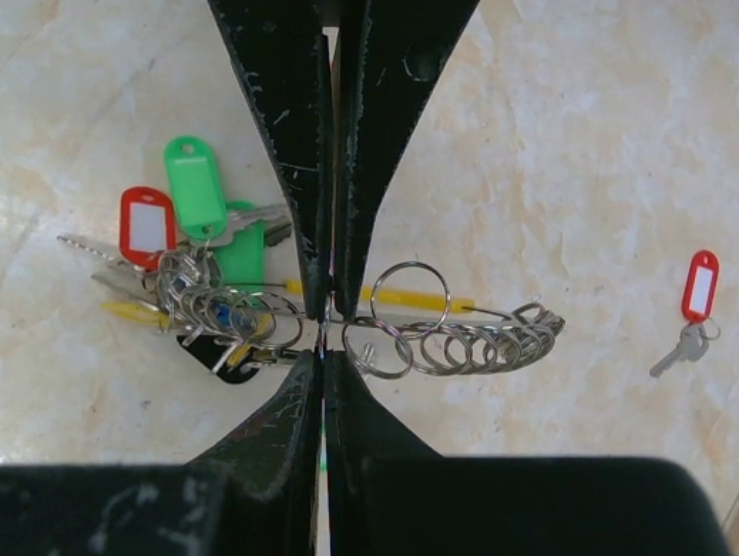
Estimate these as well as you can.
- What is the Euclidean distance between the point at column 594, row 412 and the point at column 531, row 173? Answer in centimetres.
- 15.1 centimetres
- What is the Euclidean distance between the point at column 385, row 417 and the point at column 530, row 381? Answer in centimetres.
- 24.8 centimetres
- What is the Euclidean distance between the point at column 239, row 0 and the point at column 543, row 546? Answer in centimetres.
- 8.4 centimetres
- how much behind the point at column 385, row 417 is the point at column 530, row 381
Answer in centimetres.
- 22.9 centimetres
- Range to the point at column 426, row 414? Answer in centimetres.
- 30.0 centimetres
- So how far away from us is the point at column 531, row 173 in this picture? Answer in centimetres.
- 32.3 centimetres
